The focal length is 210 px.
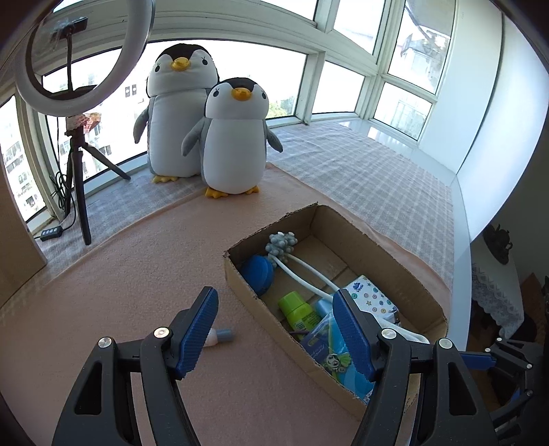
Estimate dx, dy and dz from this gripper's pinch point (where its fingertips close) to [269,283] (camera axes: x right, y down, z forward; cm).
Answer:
(-0.7, 2.2, 10.7)

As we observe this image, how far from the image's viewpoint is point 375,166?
2.053 ft

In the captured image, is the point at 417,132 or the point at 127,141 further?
the point at 417,132

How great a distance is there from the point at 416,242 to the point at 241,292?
0.387 m

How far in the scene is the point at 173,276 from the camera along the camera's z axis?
0.845ft

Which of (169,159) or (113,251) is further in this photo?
(169,159)

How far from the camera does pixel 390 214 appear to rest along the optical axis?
443 mm

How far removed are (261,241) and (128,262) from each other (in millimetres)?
203

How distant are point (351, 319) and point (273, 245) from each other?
0.173m

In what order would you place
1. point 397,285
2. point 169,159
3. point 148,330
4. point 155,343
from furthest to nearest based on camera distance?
point 169,159 > point 397,285 > point 148,330 > point 155,343

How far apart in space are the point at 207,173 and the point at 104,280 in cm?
24.4

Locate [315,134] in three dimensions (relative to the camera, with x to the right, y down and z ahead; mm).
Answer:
(151, -381, 735)

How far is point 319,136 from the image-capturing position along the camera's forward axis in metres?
0.729

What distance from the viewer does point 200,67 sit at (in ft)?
0.919

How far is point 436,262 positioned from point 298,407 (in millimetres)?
394

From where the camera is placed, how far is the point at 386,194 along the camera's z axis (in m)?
0.503

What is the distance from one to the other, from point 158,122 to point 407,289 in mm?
501

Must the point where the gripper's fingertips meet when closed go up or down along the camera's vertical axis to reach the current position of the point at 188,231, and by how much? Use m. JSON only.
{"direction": "up", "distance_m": 0.039}

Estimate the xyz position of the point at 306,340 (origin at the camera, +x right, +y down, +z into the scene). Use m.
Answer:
(0.032, 0.110, 0.197)

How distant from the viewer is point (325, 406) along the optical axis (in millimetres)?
172

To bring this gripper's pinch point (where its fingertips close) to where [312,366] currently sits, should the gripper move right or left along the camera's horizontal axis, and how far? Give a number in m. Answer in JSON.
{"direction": "right", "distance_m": 0.033}

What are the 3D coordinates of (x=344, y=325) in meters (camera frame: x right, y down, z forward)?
(0.035, 0.046, 0.096)

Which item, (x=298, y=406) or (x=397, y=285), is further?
(x=397, y=285)

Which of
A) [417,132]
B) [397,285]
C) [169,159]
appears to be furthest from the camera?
[417,132]

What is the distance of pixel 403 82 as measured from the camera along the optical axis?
919mm

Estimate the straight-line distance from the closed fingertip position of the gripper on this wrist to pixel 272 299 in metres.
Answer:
0.133

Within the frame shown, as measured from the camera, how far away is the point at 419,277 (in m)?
0.319
